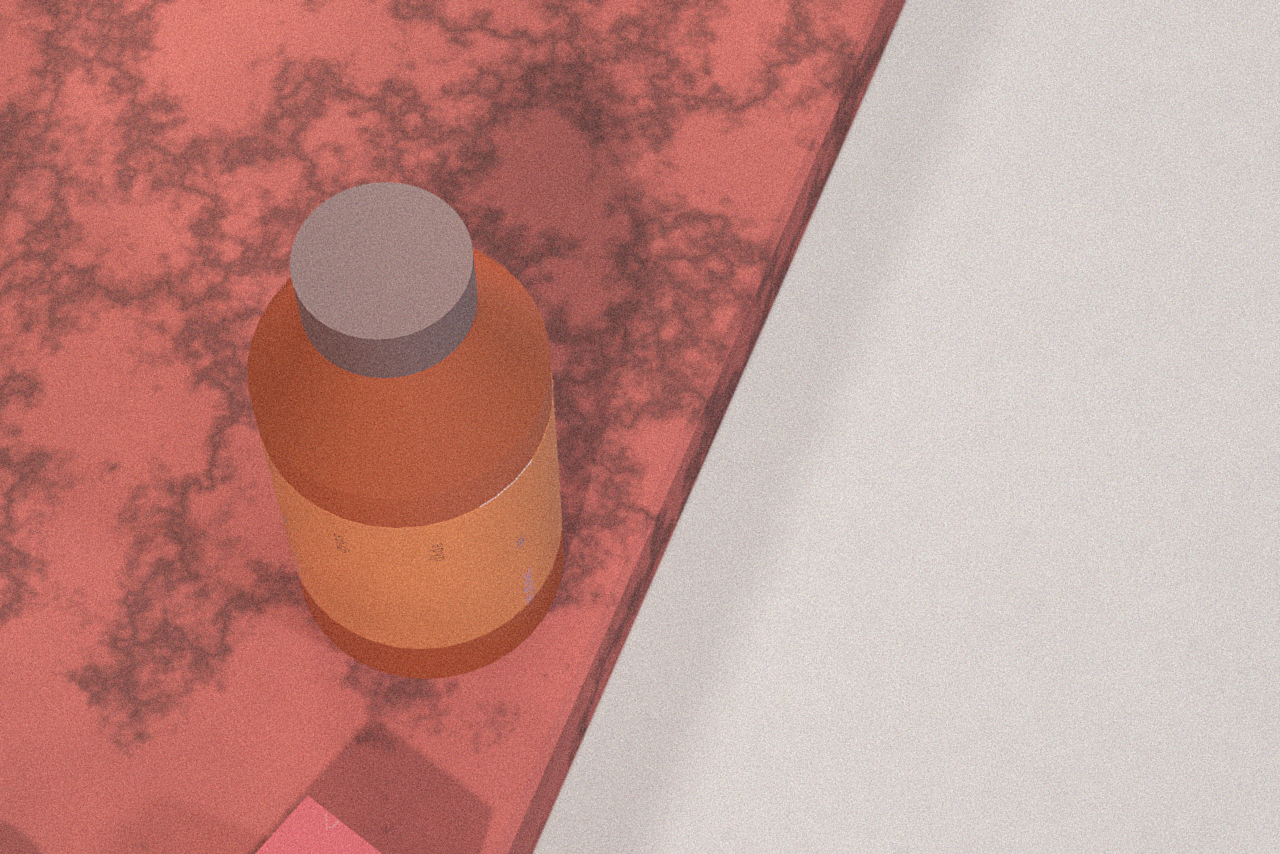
Prompt: Is the bottle at (410, 435) further back in the scene than the surface at (1026, 644)?
Response: No.

Prompt: What distance separates the surface at (1144, 366) from the bottle at (410, 435)? Roughly is fine. Don't use digits.
Response: One hundred ten centimetres.

Prompt: Where along the depth axis is the surface at (394, 316), counting from the camera? Roughly is fine. Don't use digits.
Response: Forty-six centimetres.

Prompt: What distance separates the surface at (438, 643) from the camera? Roughly is fine. Don't use digits.
Response: Fifty-four centimetres.

